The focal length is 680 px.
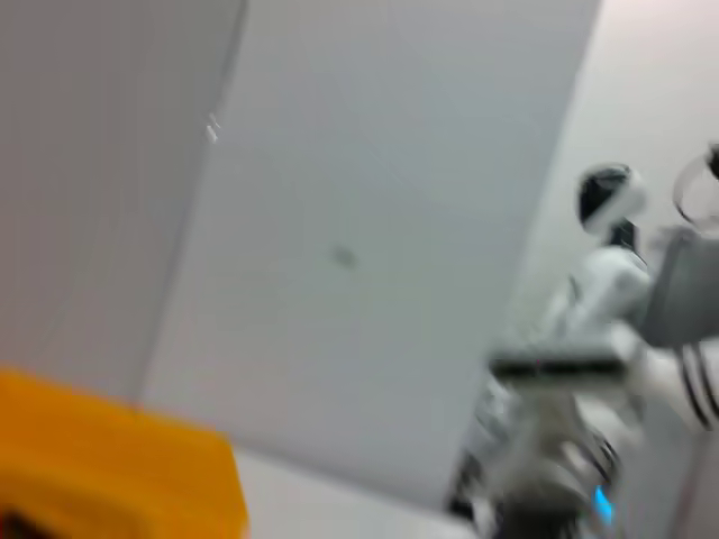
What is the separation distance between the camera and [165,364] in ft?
2.77

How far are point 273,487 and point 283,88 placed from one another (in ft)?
1.52

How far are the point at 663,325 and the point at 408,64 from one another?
145.3 cm

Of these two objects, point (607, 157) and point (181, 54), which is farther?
point (607, 157)

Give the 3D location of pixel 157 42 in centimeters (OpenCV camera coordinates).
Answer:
(-18.5, -22.0, 65.9)

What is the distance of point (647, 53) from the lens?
8.138 ft

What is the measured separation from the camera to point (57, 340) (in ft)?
2.10

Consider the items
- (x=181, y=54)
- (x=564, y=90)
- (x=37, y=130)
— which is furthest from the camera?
(x=564, y=90)

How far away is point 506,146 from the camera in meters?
0.81

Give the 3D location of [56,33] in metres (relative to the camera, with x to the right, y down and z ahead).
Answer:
(-0.237, -0.193, 0.556)

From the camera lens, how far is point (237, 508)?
1.644 ft

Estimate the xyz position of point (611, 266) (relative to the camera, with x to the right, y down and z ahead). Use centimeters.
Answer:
(70.4, -1.6, 186.8)

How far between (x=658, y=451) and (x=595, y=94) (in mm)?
1274

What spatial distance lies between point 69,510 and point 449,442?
52.8cm

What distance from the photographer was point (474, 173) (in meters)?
0.81

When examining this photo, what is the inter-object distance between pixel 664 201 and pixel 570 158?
36.7cm

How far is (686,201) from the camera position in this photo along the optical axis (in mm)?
2477

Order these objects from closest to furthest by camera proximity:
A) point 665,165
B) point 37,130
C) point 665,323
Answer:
point 37,130, point 665,323, point 665,165

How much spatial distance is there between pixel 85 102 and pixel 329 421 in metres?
0.46

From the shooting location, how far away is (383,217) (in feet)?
2.69

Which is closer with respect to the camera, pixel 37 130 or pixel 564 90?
pixel 37 130

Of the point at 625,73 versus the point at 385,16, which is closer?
the point at 385,16

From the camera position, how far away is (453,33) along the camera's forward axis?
0.81 metres
